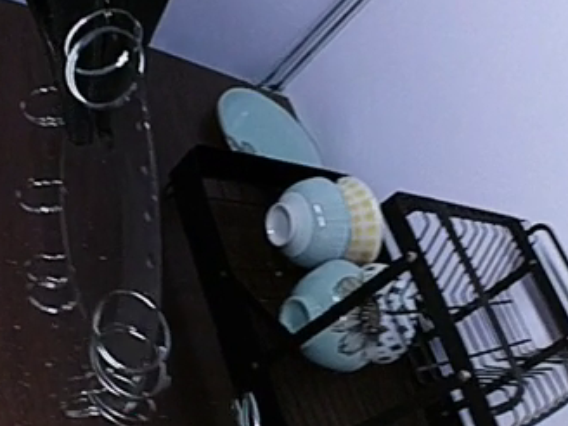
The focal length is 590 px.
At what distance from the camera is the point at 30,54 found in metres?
0.63

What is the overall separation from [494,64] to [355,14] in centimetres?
28.6

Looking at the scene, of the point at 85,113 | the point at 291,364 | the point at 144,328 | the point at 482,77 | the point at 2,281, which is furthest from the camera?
the point at 482,77

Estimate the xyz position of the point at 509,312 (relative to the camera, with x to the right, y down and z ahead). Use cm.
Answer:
(26.3, 11.7, 64.4)

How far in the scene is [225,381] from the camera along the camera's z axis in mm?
553

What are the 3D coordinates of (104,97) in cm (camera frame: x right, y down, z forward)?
(-4.8, -3.1, 15.1)

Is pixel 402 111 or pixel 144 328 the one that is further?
pixel 402 111

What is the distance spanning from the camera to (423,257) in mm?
418

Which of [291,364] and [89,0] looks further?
[291,364]

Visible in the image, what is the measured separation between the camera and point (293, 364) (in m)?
0.62

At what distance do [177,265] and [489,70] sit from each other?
1.582ft

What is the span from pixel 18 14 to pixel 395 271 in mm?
551

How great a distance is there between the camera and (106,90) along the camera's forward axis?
150 mm

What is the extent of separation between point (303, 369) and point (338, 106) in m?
0.46

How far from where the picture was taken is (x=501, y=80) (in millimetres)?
730

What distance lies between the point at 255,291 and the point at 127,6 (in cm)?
50.4

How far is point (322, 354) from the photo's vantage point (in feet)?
1.88

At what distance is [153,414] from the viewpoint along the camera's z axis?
477 mm

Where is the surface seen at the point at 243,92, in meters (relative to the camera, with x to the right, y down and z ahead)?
(-0.060, -0.179, 0.859)

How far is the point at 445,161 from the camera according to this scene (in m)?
0.78

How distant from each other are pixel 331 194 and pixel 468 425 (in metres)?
0.33

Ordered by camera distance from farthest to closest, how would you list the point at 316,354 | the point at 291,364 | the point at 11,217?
the point at 291,364 > the point at 316,354 > the point at 11,217

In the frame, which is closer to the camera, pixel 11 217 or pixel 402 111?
pixel 11 217
